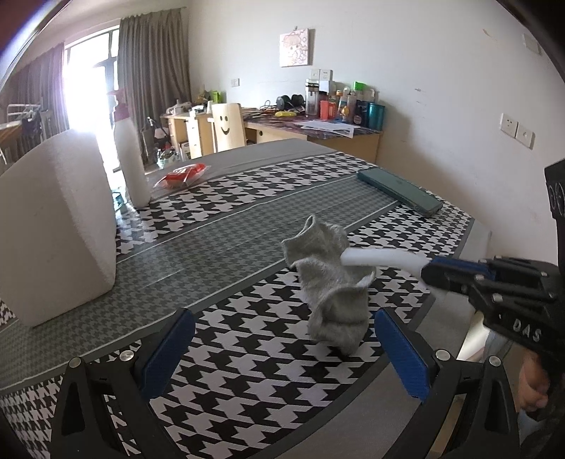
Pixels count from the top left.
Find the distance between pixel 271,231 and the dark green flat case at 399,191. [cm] 23.7 centimetres
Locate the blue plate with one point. This photo doesn't show any blue plate.
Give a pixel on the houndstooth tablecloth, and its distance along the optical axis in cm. 247,381, 12.4 centimetres
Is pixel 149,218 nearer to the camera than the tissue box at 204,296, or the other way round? I can't spot any tissue box.
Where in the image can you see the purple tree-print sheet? This image doesn't seem to have a purple tree-print sheet in it.
